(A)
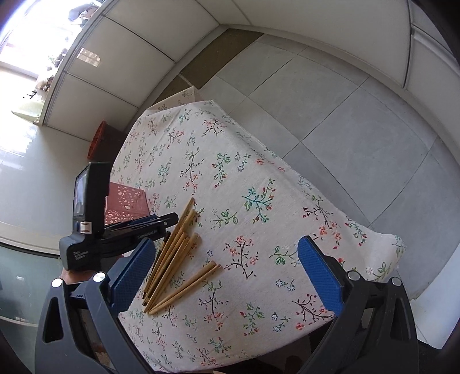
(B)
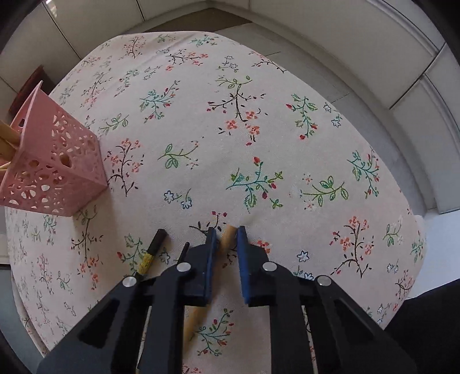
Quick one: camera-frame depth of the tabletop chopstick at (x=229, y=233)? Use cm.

Depth: 12.4 centimetres.

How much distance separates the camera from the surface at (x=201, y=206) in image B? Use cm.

Maybe 13.2 centimetres.

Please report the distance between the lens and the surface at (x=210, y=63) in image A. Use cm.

Roughly 82.8 centimetres.

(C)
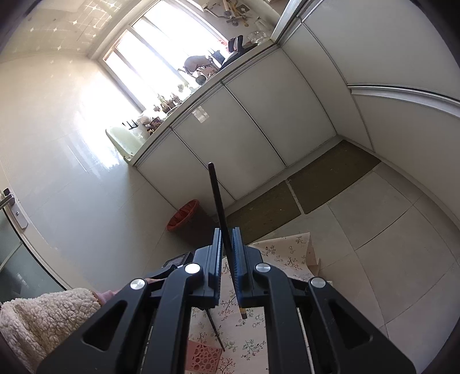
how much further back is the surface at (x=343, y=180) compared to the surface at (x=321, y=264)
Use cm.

Looks like 21.1 centimetres.

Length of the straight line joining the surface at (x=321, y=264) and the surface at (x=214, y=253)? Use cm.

About 61.1 centimetres apart.

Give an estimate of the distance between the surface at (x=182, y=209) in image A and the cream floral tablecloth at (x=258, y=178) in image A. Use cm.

Best guess: 14.4 centimetres.

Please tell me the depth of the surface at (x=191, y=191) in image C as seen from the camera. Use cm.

Depth: 120.0 centimetres.

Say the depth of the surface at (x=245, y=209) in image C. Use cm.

Somewhere near 121.7 centimetres.

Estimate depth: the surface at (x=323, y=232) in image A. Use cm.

The depth is 16.8 centimetres.

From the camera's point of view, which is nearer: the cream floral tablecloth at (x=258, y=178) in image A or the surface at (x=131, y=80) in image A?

The cream floral tablecloth at (x=258, y=178) in image A is closer.

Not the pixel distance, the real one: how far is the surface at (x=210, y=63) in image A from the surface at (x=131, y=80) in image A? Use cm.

That's roughly 52.1 centimetres.

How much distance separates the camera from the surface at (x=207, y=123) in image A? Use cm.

About 30.7 centimetres from the camera.

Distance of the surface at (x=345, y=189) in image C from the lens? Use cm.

Estimated at 70.7 centimetres.

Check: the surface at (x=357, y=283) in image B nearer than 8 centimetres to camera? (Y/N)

N

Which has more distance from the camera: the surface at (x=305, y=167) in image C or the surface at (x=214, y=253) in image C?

The surface at (x=305, y=167) in image C, I'd say.

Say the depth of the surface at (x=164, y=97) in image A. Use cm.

It's 100.7 centimetres away.

